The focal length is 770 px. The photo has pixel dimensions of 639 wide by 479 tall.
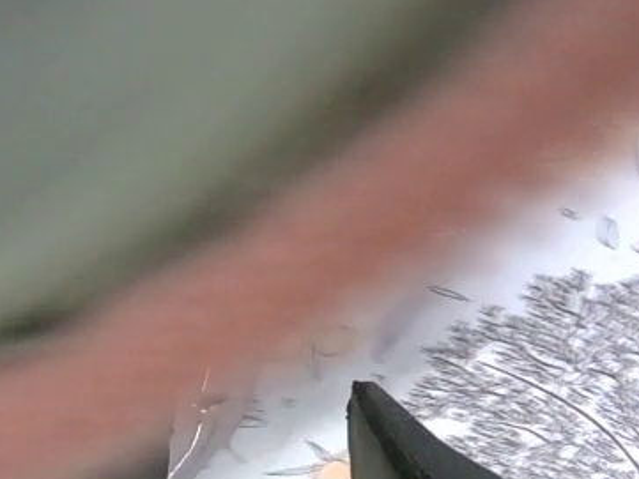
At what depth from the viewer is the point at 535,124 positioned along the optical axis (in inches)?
5.10

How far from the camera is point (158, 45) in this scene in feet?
0.366

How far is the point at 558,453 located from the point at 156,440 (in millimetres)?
113

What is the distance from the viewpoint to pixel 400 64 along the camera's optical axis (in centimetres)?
12.0

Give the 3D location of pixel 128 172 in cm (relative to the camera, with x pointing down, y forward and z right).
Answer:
(-1.1, 12.1, -3.1)

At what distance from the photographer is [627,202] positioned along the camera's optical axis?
0.478ft

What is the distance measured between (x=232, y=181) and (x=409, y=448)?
51 mm

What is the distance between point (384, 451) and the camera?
103mm

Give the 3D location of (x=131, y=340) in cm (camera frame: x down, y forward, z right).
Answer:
(1.8, 13.7, -3.4)

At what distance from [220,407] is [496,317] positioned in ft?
0.192

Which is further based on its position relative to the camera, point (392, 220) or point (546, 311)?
point (546, 311)

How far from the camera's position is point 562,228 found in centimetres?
14.6

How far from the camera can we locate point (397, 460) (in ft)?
0.324

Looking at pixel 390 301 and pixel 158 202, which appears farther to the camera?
pixel 390 301

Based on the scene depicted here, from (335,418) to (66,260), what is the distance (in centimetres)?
6.8

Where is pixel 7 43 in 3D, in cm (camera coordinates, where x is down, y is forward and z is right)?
(-2.8, 10.7, -4.4)

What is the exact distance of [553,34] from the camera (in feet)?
0.397

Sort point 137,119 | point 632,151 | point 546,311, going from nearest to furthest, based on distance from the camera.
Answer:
point 137,119 → point 632,151 → point 546,311

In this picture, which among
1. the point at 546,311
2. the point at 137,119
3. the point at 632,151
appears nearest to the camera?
the point at 137,119

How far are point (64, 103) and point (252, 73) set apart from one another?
0.094 feet

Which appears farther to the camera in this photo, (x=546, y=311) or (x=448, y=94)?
(x=546, y=311)

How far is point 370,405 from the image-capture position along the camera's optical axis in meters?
0.125

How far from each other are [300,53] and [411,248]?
0.138 ft
